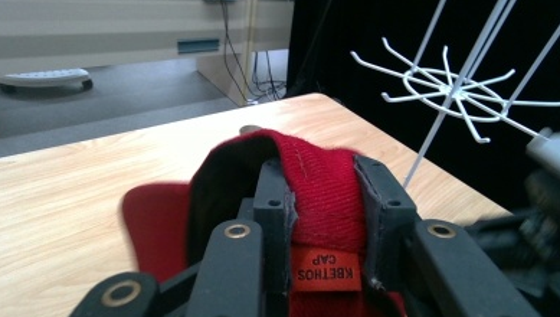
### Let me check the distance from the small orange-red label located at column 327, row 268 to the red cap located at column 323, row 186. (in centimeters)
2.3 cm

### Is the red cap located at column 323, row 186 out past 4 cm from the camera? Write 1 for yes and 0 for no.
1

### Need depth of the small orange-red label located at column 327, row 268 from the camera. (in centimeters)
8.6 cm

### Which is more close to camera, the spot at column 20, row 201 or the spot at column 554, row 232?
The spot at column 554, row 232

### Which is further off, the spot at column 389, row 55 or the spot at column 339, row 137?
The spot at column 389, row 55

